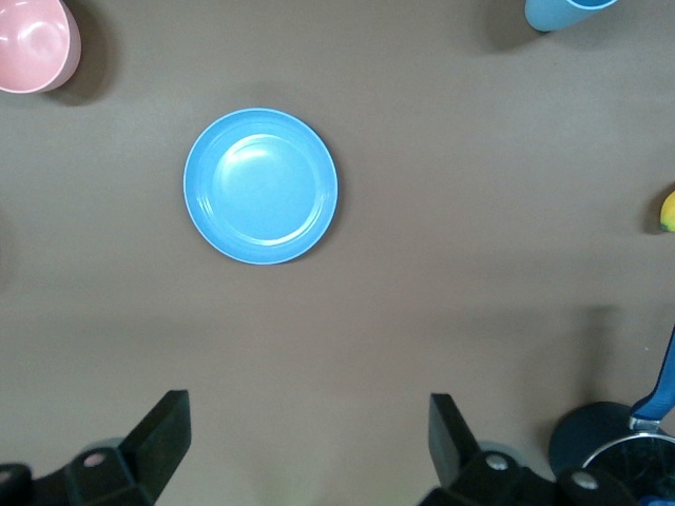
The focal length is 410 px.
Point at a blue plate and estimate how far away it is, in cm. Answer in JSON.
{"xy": [261, 187], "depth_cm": 54.4}
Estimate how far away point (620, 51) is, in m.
0.500
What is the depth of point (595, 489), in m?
0.091
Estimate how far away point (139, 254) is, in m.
0.573
